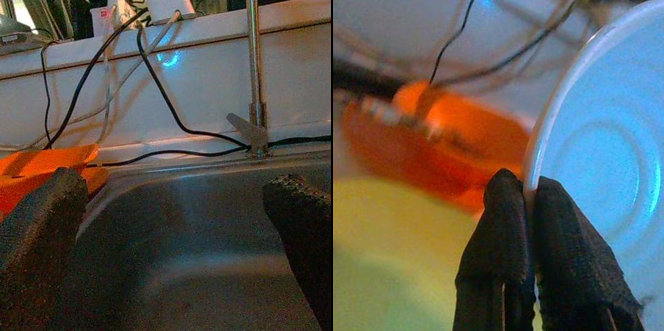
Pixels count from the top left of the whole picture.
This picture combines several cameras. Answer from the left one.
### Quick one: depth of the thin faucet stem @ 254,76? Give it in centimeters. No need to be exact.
43 cm

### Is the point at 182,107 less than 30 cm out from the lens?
no

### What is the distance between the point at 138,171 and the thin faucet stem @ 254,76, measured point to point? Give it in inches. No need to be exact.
9 in

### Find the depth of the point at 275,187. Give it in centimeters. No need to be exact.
10 cm

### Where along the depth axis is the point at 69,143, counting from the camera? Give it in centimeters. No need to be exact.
55 cm

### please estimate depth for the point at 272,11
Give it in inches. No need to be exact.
17 in

